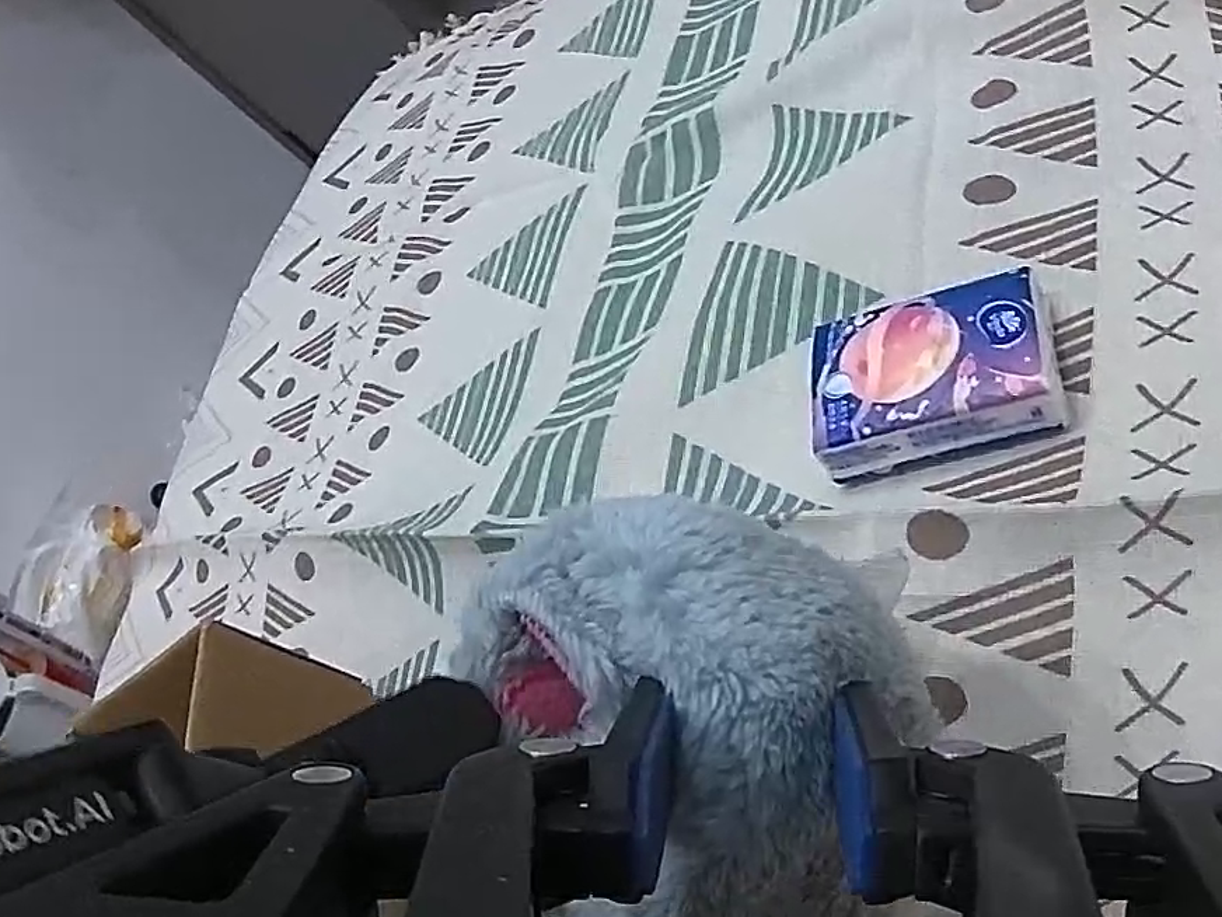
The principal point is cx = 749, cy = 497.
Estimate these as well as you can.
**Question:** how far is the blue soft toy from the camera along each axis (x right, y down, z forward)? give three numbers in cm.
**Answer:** (-0.2, 2.3, 13.6)

